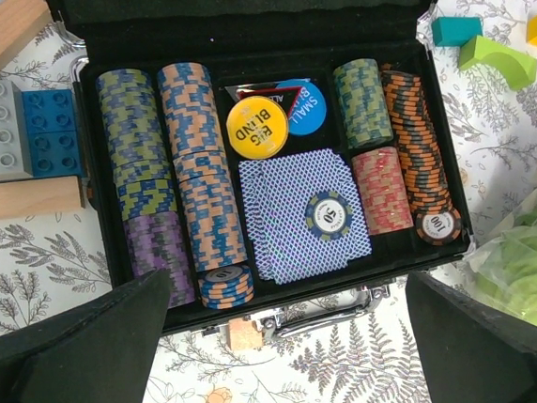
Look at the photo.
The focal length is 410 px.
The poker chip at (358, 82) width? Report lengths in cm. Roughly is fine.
4
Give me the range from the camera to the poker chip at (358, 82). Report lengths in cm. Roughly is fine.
33
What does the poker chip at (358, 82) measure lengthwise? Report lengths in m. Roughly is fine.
0.07
